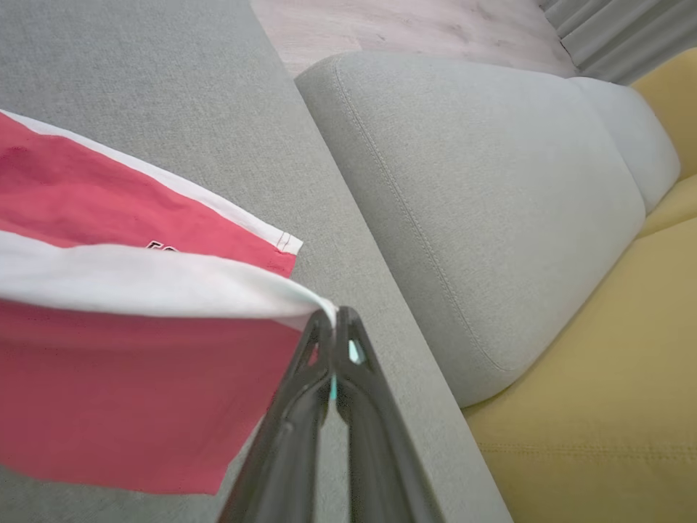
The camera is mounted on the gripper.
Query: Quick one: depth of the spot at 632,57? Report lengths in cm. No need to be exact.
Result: 278 cm
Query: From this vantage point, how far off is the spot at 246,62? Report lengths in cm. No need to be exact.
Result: 37 cm
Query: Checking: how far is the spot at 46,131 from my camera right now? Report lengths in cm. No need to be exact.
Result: 22 cm
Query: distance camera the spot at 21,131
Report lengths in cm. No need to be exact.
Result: 20 cm
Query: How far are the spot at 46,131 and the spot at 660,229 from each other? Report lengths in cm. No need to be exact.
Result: 153 cm
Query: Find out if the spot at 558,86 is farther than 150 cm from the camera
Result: no
